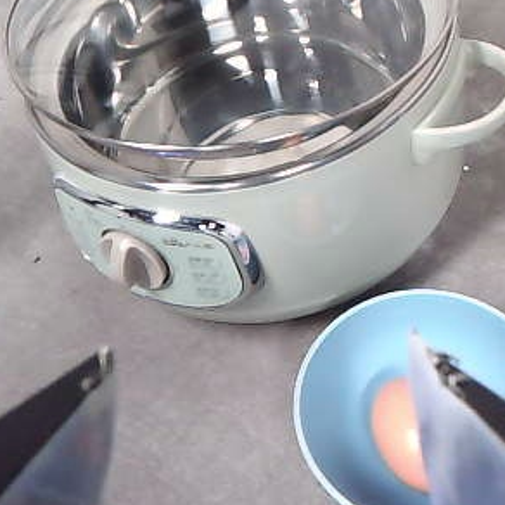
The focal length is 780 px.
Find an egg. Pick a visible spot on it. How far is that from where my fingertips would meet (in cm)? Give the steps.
Where the fingertips would meet: at (269, 369), depth ≈ 13.4 cm
Egg: at (398, 434), depth ≈ 37.0 cm
Forward = object depth − fingertip depth = 37.0 − 13.4 = 23.6 cm
Right of the fingertips ≈ 6.1 cm
Down from the fingertips ≈ 7.7 cm
Distance = √(forward² + right² + down²) = √(23.6² + 6.1² + 7.7²) = 25.6 cm
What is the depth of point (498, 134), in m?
0.522
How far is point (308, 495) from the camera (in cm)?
39.3
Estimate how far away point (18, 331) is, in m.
0.486
